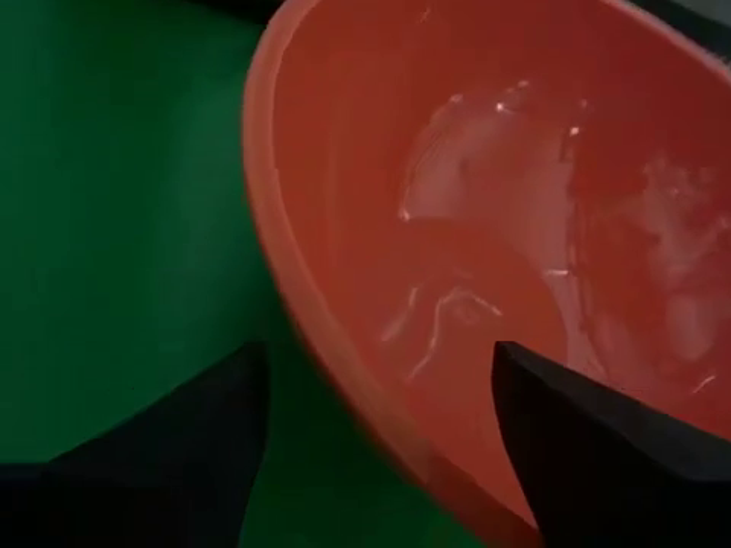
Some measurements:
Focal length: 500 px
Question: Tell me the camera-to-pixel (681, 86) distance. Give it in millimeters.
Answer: about 204 millimeters

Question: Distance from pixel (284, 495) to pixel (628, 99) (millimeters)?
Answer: about 203 millimeters

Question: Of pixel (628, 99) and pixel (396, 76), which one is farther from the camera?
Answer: pixel (628, 99)

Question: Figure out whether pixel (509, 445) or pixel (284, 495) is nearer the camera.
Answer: pixel (509, 445)

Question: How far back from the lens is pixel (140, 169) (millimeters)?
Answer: about 199 millimeters

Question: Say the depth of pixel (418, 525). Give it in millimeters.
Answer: about 170 millimeters

